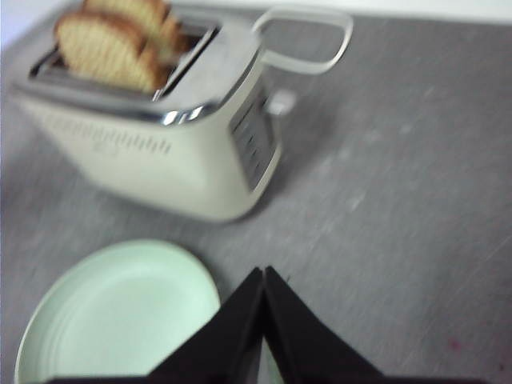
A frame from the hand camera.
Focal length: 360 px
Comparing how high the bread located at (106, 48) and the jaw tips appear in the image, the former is higher.
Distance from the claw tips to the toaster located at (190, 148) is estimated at 20.2 cm.
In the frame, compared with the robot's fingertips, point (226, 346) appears lower.
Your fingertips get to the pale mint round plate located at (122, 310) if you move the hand 14.7 cm to the left, 18.0 cm down and 20.3 cm forward.
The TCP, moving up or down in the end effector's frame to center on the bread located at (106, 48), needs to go 7.4 cm up.
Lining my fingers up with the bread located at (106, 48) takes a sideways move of 13.2 cm to the left.
